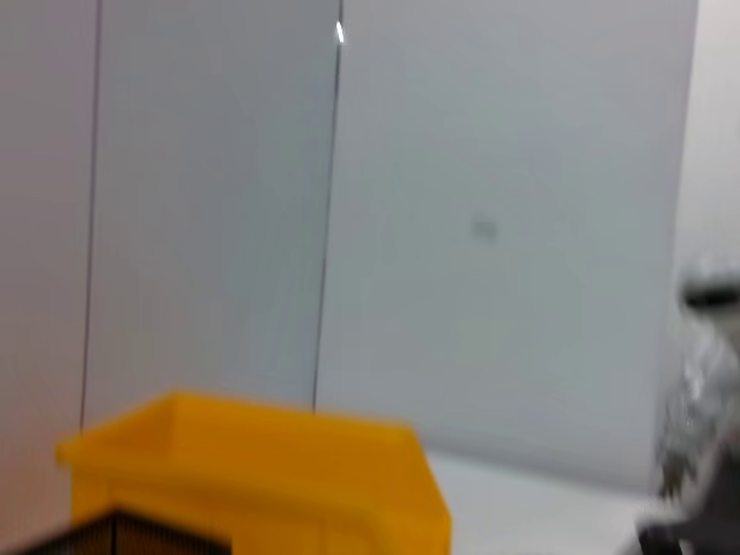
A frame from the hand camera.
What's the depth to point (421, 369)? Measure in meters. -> 0.861 m.
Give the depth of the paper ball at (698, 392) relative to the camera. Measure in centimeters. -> 179.3 cm.
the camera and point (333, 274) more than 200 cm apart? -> Nope.
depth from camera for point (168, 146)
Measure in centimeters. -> 58.4 cm.
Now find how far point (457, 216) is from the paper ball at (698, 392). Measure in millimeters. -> 1256 mm.
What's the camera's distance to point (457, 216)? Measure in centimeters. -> 84.0 cm.
